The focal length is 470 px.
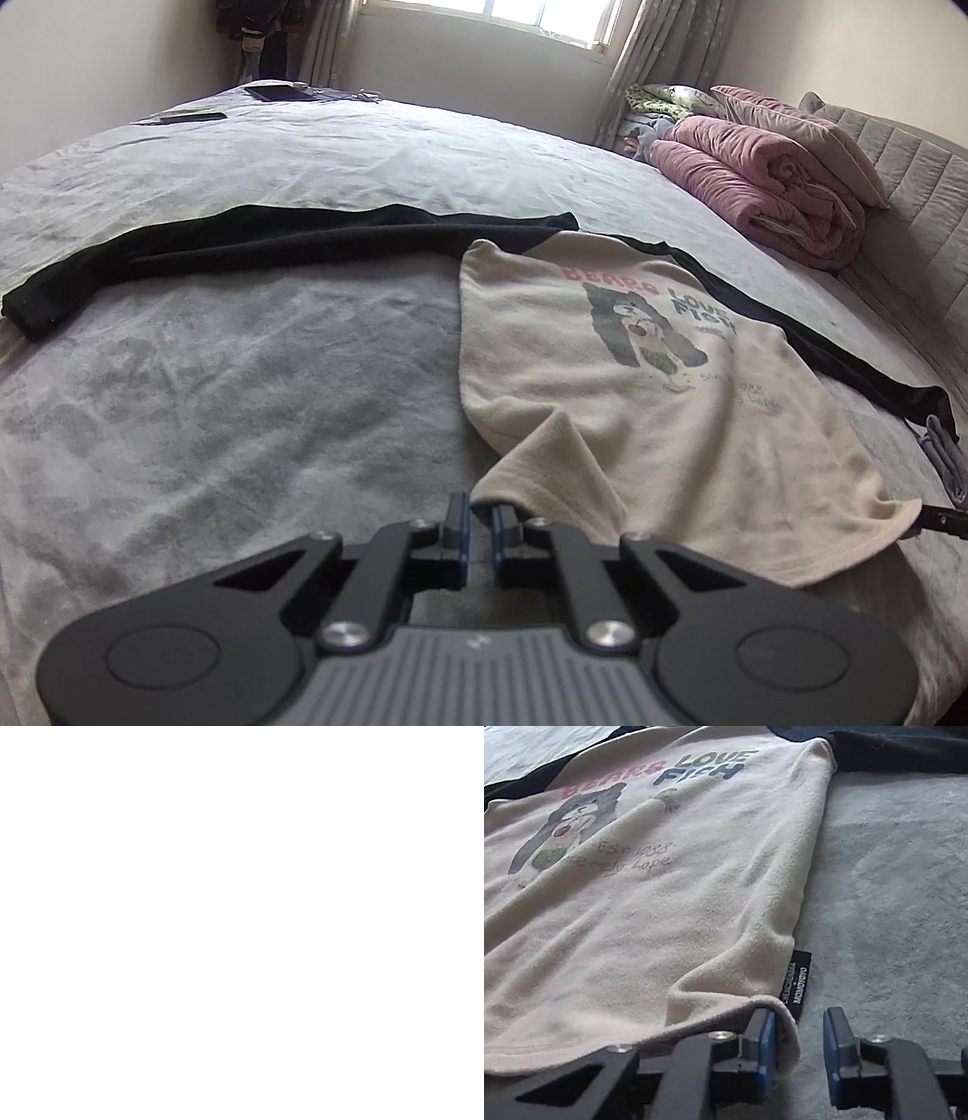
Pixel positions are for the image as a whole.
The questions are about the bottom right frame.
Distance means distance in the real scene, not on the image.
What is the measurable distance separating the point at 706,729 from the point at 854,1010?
0.36m

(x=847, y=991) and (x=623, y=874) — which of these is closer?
(x=847, y=991)

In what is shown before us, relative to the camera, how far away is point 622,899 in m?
0.29

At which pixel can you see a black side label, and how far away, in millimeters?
(798, 981), 211 millimeters

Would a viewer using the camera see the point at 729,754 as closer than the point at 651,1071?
No

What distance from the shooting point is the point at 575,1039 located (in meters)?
0.19

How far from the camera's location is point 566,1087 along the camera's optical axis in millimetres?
79

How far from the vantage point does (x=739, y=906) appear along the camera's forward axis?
0.25 metres

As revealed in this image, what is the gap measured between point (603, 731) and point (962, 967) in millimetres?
579

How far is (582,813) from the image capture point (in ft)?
1.31

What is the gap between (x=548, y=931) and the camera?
28.6 centimetres

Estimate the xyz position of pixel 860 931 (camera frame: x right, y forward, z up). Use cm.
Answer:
(6.5, 22.3, -0.5)

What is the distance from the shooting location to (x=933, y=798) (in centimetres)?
28.3

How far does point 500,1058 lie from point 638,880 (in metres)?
0.14

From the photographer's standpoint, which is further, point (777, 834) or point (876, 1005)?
point (777, 834)

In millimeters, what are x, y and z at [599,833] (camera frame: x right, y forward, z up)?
(-97, 343, 67)

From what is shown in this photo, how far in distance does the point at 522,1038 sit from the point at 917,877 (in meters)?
0.23

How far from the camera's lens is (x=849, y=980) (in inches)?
8.08
